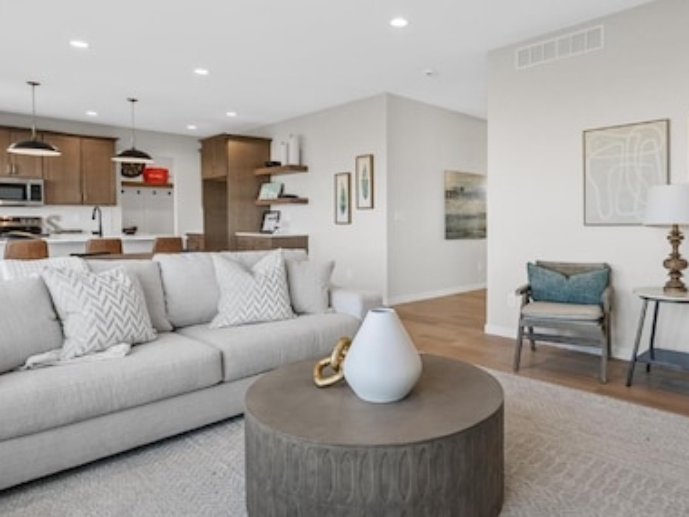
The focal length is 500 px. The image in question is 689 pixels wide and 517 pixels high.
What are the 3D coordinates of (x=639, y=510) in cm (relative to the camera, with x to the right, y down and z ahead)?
(113, 96, 190)

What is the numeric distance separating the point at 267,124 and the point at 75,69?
10.5 ft

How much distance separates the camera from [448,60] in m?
4.78

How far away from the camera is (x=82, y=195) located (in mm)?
8047

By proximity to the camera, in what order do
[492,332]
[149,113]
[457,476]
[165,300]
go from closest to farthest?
[457,476], [165,300], [492,332], [149,113]

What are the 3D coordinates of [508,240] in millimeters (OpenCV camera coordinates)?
(1517, -173, 4455)

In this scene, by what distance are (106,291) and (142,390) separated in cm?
59

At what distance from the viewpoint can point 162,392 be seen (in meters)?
2.57

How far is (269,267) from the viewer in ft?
11.2

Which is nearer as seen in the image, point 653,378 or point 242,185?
point 653,378

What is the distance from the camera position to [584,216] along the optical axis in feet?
12.7

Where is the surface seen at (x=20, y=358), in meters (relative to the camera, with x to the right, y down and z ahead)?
(-1.44, 0.43, 2.51)

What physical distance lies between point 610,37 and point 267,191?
18.2 ft

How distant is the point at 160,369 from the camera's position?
2.57 meters

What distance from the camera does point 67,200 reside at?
7.97 metres

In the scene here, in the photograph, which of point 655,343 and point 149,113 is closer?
point 655,343

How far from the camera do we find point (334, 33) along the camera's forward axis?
13.6ft

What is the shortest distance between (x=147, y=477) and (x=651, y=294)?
3.02 meters

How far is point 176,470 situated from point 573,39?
4.04 meters

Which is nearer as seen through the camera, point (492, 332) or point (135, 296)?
point (135, 296)

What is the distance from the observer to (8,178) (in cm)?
744

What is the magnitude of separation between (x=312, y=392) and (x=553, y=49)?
3522 mm

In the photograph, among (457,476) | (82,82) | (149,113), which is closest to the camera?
(457,476)
